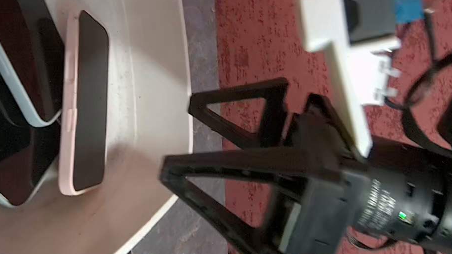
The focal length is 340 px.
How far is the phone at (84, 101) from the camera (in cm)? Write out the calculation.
Physical span ≈ 15.2 cm
Edge pixels: (80, 193), (89, 14)
Span in pixels = √((89 - 80)² + (193 - 14)²) = 179 px
Distance = focal length × physical span / span in pixels = 340 × 15.2 / 179 = 28.9 cm
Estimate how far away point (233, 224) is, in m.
0.180
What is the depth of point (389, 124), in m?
0.582
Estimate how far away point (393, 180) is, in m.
0.192
